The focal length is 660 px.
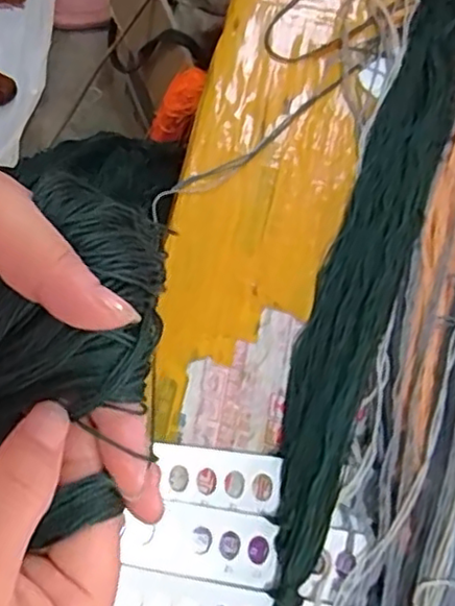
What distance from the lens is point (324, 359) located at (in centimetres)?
36.5

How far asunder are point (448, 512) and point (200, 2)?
57.5cm

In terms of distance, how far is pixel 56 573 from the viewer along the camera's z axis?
0.189 metres

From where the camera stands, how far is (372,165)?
0.406 m

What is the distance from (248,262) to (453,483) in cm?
14.0

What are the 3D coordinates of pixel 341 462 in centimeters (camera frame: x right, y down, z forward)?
(5.1, 7.3, 35.2)

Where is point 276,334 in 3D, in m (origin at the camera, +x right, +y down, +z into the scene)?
(0.022, 0.013, 0.371)

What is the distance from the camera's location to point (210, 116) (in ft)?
1.310

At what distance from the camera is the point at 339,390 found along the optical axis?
0.353 meters

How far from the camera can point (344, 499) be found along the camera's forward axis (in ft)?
1.150

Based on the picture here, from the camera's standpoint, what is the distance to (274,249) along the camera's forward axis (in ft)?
1.251

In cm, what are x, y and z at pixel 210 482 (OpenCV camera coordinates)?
(-1.2, 8.3, 34.1)

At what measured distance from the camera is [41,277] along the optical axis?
17.9 cm

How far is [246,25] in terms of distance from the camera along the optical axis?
1.391ft

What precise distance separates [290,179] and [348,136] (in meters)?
0.049
